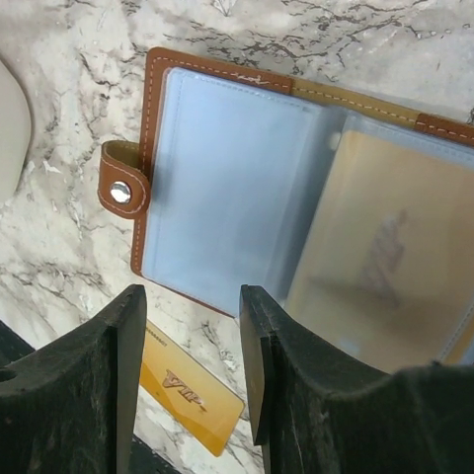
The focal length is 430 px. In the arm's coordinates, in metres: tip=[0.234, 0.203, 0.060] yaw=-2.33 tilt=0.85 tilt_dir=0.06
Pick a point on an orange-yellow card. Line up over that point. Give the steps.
Orange-yellow card: pixel (197, 399)
Going straight down, the gripper lands at: (246, 264)
Offset right in the image ~ -0.044 m
Offset up in the image ~ -0.101 m
Image right, in the arm's axes = (cos(yaw), sin(yaw)) = (cos(-2.33), sin(-2.33)) = (-0.688, -0.725)
Image up, in the arm's axes = (-sin(yaw), cos(yaw)) = (0.725, -0.688)
Move = offset right * image right + offset up * image up = -0.044 * (-0.688, -0.725) + (-0.101) * (0.725, -0.688) = (-0.043, 0.101) m
New position = tip + move = (0.234, 0.203) + (-0.043, 0.101) = (0.191, 0.304) m
Length of the move = sqrt((-0.043)**2 + 0.101**2) = 0.110 m
Lined up already (within 0.02 m)? 0.110 >= 0.02, so no
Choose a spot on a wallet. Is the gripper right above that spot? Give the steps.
Wallet: pixel (427, 231)
Going straight down, the gripper lands at: (246, 264)
Offset right in the image ~ 0.063 m
Offset up in the image ~ 0.025 m
Image right, in the arm's axes = (cos(yaw), sin(yaw)) = (cos(-2.33), sin(-2.33)) = (-0.688, -0.725)
Image up, in the arm's axes = (-sin(yaw), cos(yaw)) = (0.725, -0.688)
Move = offset right * image right + offset up * image up = 0.063 * (-0.688, -0.725) + 0.025 * (0.725, -0.688) = (-0.025, -0.063) m
New position = tip + move = (0.234, 0.203) + (-0.025, -0.063) = (0.209, 0.140) m
Length of the move = sqrt((-0.025)**2 + (-0.063)**2) = 0.068 m
Lined up (within 0.02 m)? 0.068 >= 0.02, so no
